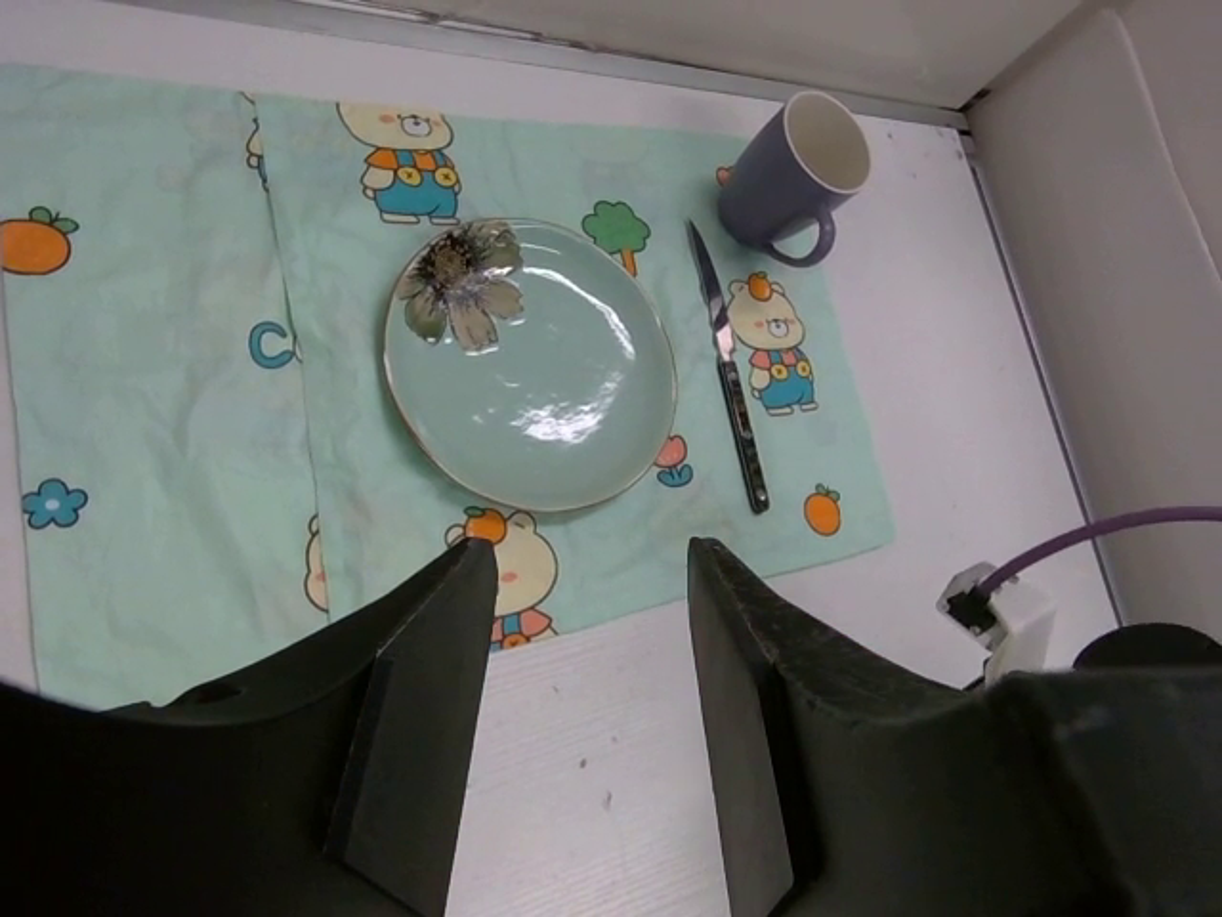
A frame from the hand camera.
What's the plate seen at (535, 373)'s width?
20.0cm.

